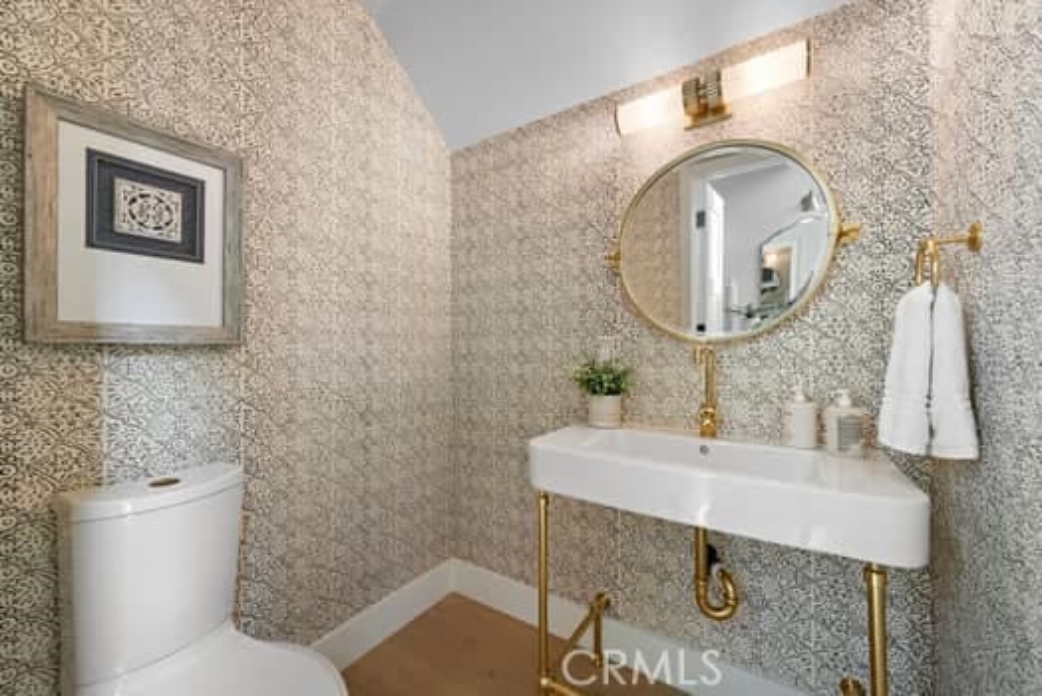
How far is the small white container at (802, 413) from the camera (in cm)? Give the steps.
Edge pixels: (799, 385), (799, 448)
Real size ≈ 17.3 cm
Size in pixels = 448 - 385 = 63 px
Focal length ≈ 420 px
Distance = focal length · real size / size in pixels = 420 · 17.3 / 63 = 115.3 cm
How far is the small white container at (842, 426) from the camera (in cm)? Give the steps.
Edge pixels: (845, 389), (845, 454)
Real size ≈ 17.1 cm
Size in pixels = 454 - 389 = 65 px
Distance = focal length · real size / size in pixels = 420 · 17.1 / 65 = 110.5 cm
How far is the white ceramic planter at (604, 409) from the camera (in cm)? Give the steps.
Edge pixels: (587, 411), (622, 411)
Real size ≈ 12.0 cm
Size in pixels = 622 - 587 = 35 px
Distance = focal length · real size / size in pixels = 420 · 12.0 / 35 = 144.0 cm
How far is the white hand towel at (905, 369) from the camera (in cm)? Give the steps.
Edge pixels: (912, 287), (908, 454)
Real size ≈ 34.5 cm
Size in pixels = √((912 - 908)² + (454 - 287)²) = 167 px
Distance = focal length · real size / size in pixels = 420 · 34.5 / 167 = 86.8 cm
